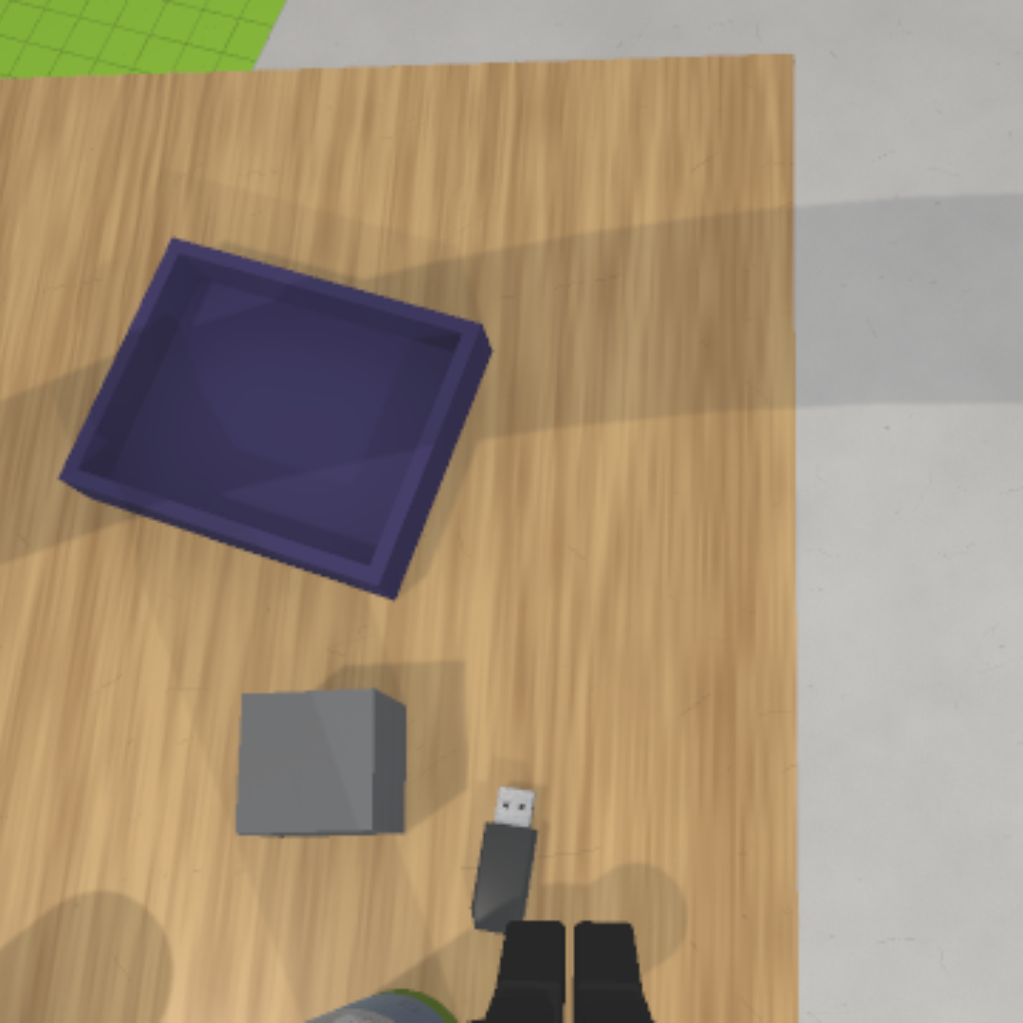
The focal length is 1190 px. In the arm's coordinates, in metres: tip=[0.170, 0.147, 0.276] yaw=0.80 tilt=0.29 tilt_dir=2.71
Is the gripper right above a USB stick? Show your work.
USB stick: at (504, 862)
Going straight down, the gripper lands at: (652, 906)
Offset right in the picture ~ -0.047 m
Offset up in the picture ~ 0.013 m
Picture right, in the arm's axes = (cos(yaw), sin(yaw)) = (cos(0.80), sin(0.80)) = (0.697, 0.717)
Picture up, in the arm's axes = (-sin(yaw), cos(yaw)) = (-0.717, 0.697)
Move = offset right * picture right + offset up * picture up = -0.047 * (0.697, 0.717) + 0.013 * (-0.717, 0.697) = (-0.042, -0.025) m
Goal = tip + move = (0.170, 0.147) + (-0.042, -0.025) = (0.128, 0.122) m
Length of the move = sqrt((-0.042)**2 + (-0.025)**2) = 0.049 m
Lined up (within 0.02 m)? 0.049 >= 0.02, so no
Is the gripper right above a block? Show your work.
Block: at (322, 765)
Going straight down, the gripper lands at: (652, 906)
Offset right in the picture ~ -0.100 m
Offset up in the picture ~ 0.041 m
Picture right, in the arm's axes = (cos(yaw), sin(yaw)) = (cos(0.80), sin(0.80)) = (0.697, 0.717)
Picture up, in the arm's axes = (-sin(yaw), cos(yaw)) = (-0.717, 0.697)
Move = offset right * picture right + offset up * picture up = -0.100 * (0.697, 0.717) + 0.041 * (-0.717, 0.697) = (-0.099, -0.043) m
Goal = tip + move = (0.170, 0.147) + (-0.099, -0.043) = (0.071, 0.104) m
Length of the move = sqrt((-0.099)**2 + (-0.043)**2) = 0.108 m
Lined up (within 0.02 m)? 0.108 >= 0.02, so no
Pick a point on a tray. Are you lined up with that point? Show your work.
Tray: at (282, 416)
Going straight down, the gripper lands at: (652, 906)
Offset right in the picture ~ -0.137 m
Offset up in the picture ~ 0.174 m
Picture right, in the arm's axes = (cos(yaw), sin(yaw)) = (cos(0.80), sin(0.80)) = (0.697, 0.717)
Picture up, in the arm's axes = (-sin(yaw), cos(yaw)) = (-0.717, 0.697)
Move = offset right * picture right + offset up * picture up = -0.137 * (0.697, 0.717) + 0.174 * (-0.717, 0.697) = (-0.220, 0.023) m
Goal = tip + move = (0.170, 0.147) + (-0.220, 0.023) = (-0.050, 0.170) m
Length of the move = sqrt((-0.220)**2 + 0.023**2) = 0.221 m
Lined up (within 0.02 m)? 0.221 >= 0.02, so no
